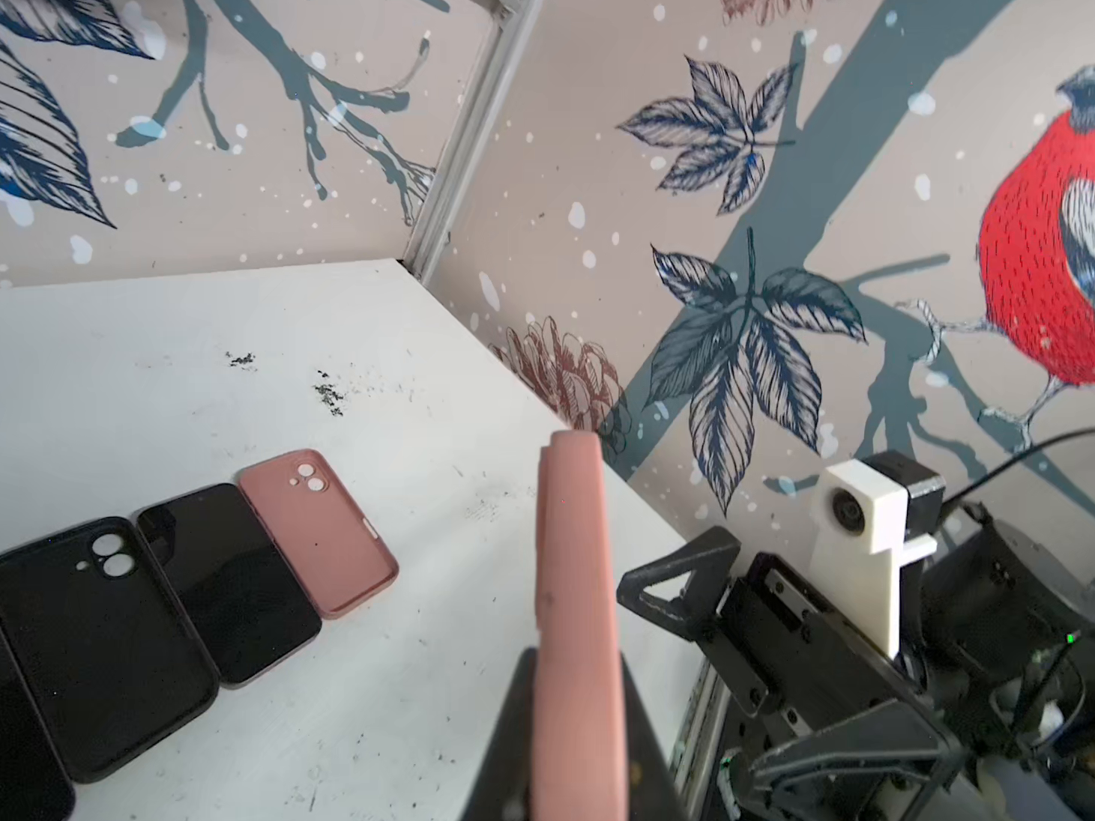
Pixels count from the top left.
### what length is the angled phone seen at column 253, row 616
146 mm

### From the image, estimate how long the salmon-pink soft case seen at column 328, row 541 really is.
152 mm

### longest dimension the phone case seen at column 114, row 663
150 mm

